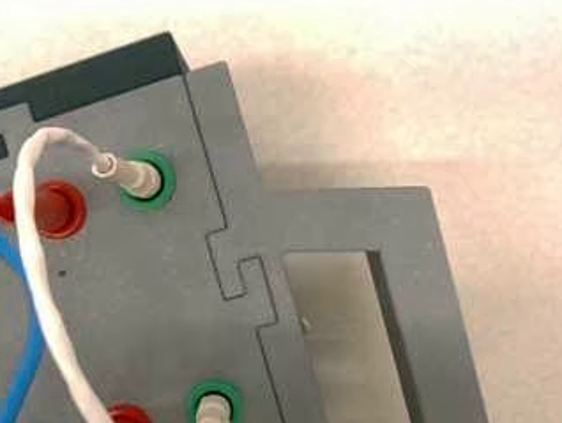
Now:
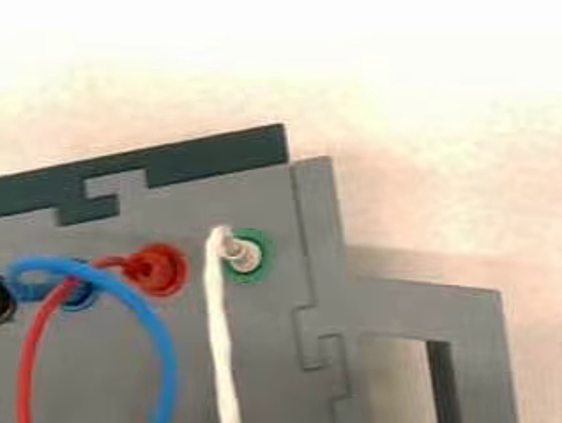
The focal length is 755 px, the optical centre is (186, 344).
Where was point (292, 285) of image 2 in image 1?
[200, 208]
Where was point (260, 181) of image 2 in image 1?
[153, 98]
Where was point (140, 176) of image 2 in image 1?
[24, 110]
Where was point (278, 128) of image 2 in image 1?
[166, 37]
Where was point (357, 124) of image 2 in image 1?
[286, 33]
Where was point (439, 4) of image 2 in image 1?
out of view
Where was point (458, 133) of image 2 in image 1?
[396, 28]
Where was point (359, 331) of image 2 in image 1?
[280, 251]
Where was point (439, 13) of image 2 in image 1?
out of view
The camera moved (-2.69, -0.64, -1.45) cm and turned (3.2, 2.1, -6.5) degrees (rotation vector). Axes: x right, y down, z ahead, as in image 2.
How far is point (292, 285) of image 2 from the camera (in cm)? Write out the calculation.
Same point in image 1: (200, 208)
Lens distortion: small
Without the rotation = (200, 208) rotated by (-3.2, -2.1, 6.5) degrees = (185, 252)
Disparity in x = 185 − 292 = -107 px
Pixels from centre = 185 − 186 = -1 px
Depth = (focal length × move right − pixels from centre × move ahead) / disparity = (755 × (-2.69) − (-1) × (-1.45)) / (-107) = (-2030.95 − 1.45) / (-107) = -2032.4 / (-107) = 19.0 cm
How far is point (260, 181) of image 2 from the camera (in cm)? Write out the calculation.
Same point in image 1: (153, 98)
Lens distortion: small
Without the rotation = (153, 98) rotated by (-3.2, -2.1, 6.5) degrees = (151, 140)
Disparity in x = 151 − 260 = -109 px
Pixels from centre = 151 − 186 = -35 px
Depth = (focal length × move right − pixels from centre × move ahead) / disparity = (755 × (-2.69) − (-35) × (-1.45)) / (-109) = (-2030.95 − 50.75) / (-109) = -2081.7 / (-109) = 19.1 cm
